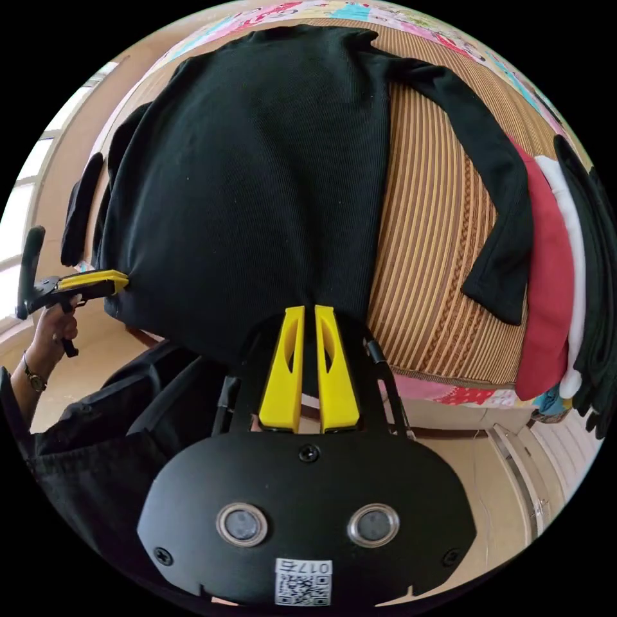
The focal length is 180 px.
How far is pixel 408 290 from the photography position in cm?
16.4

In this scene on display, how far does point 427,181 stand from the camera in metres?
0.133

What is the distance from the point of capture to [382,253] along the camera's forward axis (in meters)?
0.162

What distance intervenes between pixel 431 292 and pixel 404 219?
78mm

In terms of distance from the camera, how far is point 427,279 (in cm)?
15.8

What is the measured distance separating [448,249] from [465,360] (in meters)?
0.135

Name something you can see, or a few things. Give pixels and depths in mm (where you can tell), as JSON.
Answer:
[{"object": "black long sleeve", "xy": [258, 173]}, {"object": "ribbed tan woven bamboo mat", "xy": [438, 258], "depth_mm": 151}]

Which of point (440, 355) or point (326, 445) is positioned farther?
point (440, 355)

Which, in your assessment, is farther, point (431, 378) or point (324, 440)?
point (431, 378)

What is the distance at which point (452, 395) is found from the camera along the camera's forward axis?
19.3 centimetres

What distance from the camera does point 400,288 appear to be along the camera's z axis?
0.166 meters

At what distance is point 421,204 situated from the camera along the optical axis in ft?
0.461

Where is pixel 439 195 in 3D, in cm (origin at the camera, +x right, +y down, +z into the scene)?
(13.6, -12.5, 13.4)

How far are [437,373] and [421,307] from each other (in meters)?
0.089

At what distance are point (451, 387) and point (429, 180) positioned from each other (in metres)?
0.252

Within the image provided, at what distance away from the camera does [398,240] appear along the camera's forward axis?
0.155 m

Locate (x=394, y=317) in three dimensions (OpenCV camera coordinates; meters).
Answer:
(0.088, 0.003, 0.175)
